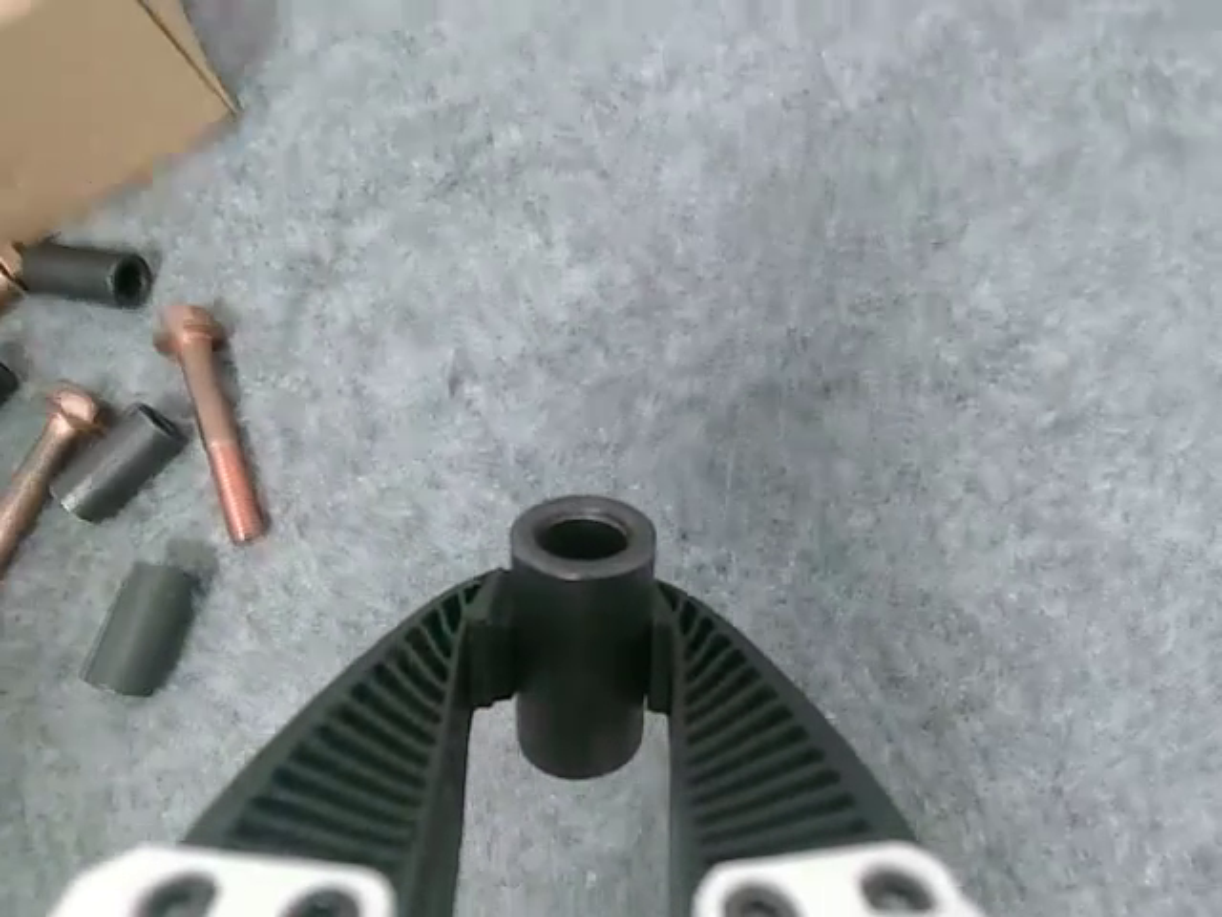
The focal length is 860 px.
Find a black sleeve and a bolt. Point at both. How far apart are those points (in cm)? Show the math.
Black sleeve: pixel (583, 640), depth ≈ 11.5 cm
Bolt: pixel (216, 430), depth ≈ 25.2 cm
Gap across the image ≈ 11.9 cm
Depth gap = 25.2 - 11.5 = 13.7 cm
Total distance = sqrt(gap across the image^2 + depth gap^2) = sqrt(11.9^2 + 13.7^2) = 18.1 cm
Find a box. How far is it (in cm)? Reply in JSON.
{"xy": [77, 98], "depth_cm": 24.6}
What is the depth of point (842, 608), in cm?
22.6
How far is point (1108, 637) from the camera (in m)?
0.216
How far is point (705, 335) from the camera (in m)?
0.253
